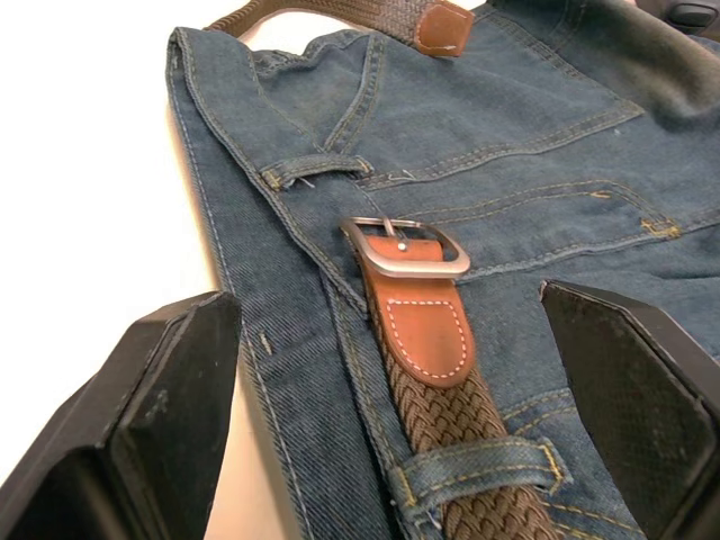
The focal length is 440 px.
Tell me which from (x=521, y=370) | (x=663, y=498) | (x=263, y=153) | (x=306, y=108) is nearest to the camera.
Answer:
(x=663, y=498)

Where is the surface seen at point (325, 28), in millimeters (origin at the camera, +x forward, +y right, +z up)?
(322, -26, 173)

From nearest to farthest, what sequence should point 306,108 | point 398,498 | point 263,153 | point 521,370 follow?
1. point 398,498
2. point 521,370
3. point 263,153
4. point 306,108

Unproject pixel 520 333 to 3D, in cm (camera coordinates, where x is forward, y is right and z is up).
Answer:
(16.6, 6.0, -2.6)

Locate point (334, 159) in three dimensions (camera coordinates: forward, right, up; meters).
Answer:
(0.213, -0.013, 0.051)

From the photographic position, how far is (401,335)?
5.72 inches

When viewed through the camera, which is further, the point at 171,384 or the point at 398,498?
the point at 398,498

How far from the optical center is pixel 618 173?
24.6 centimetres

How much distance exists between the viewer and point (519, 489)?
12.1cm

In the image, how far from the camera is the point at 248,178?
0.200 meters

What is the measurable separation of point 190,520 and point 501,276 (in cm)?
14.9

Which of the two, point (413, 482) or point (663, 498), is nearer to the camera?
point (663, 498)

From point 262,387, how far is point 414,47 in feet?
0.869

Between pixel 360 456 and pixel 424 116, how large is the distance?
202mm

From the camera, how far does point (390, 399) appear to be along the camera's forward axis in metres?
0.137

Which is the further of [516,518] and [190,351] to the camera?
[516,518]

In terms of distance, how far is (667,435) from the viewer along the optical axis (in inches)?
2.46

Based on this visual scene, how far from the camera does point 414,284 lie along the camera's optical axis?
0.524 ft

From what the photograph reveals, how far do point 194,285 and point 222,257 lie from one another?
0.056 feet

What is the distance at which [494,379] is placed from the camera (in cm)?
15.3

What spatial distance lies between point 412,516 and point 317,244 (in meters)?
0.102

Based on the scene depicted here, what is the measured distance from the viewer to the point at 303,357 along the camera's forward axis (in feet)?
0.484

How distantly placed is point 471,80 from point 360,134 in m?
0.104
